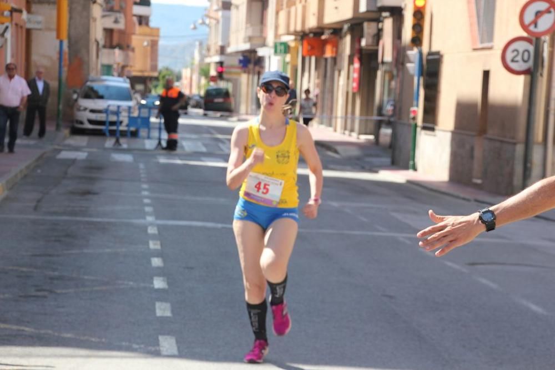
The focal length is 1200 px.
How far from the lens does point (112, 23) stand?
259ft

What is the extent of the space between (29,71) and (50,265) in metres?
33.0

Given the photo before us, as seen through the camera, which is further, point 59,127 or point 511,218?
point 59,127

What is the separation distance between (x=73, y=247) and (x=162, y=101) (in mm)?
17789

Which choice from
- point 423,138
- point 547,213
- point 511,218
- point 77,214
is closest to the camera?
point 511,218

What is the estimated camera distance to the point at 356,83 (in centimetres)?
4628

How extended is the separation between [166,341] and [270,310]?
1799 millimetres

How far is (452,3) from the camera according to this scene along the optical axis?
27.4 metres

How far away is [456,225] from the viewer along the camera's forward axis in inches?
163

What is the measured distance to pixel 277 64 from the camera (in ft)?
230

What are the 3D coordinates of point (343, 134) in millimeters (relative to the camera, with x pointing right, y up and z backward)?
(2621, 1996, -47438)

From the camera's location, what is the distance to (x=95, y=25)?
5869 centimetres

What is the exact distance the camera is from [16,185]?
19.0 m

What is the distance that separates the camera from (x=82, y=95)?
35.9 metres

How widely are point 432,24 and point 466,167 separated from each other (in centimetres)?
531

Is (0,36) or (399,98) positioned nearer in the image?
(0,36)

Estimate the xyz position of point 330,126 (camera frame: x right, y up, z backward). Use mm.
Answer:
(2316, 2547, -52469)

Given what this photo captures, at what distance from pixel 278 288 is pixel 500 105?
16765mm

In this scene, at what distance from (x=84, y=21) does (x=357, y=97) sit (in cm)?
1146

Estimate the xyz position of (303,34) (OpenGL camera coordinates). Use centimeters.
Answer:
(130, 746, -5934)

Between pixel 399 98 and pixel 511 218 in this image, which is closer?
pixel 511 218

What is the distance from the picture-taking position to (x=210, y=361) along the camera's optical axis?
7.42m

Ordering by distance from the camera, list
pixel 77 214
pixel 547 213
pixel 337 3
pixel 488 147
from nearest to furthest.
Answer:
pixel 77 214, pixel 547 213, pixel 488 147, pixel 337 3
